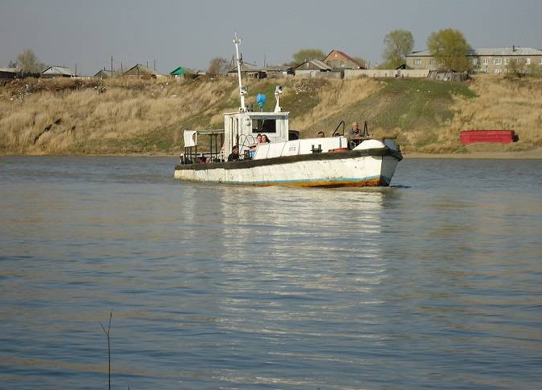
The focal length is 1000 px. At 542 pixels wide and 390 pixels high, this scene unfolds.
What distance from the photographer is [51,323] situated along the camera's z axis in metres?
12.6

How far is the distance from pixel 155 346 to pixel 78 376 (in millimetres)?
1382

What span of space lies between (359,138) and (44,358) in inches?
1056

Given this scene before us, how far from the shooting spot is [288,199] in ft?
110

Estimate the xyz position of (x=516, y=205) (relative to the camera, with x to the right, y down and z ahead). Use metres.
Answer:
(8.00, 0.34, 32.43)

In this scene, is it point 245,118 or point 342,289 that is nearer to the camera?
point 342,289

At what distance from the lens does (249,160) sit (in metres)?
39.9

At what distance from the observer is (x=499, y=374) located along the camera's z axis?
33.5 feet

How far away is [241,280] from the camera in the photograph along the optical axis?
15993mm

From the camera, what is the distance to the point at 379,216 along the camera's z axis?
27.6m

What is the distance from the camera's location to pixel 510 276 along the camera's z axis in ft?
54.6

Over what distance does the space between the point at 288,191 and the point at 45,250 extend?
17.8 m

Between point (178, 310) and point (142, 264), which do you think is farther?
point (142, 264)

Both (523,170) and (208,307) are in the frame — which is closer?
(208,307)

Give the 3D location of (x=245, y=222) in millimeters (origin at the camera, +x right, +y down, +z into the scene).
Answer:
(-678, 720, 26132)

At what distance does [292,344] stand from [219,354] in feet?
3.04

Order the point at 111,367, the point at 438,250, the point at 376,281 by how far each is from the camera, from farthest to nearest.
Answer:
the point at 438,250 > the point at 376,281 > the point at 111,367

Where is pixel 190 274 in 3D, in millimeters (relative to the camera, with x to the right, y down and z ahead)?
(-1351, 1338, 16685)

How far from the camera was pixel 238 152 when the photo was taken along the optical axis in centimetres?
4203

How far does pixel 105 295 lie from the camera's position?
14.6 meters

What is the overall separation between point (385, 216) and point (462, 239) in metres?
5.49

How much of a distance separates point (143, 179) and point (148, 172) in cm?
963

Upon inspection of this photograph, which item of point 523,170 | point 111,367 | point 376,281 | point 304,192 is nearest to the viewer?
point 111,367
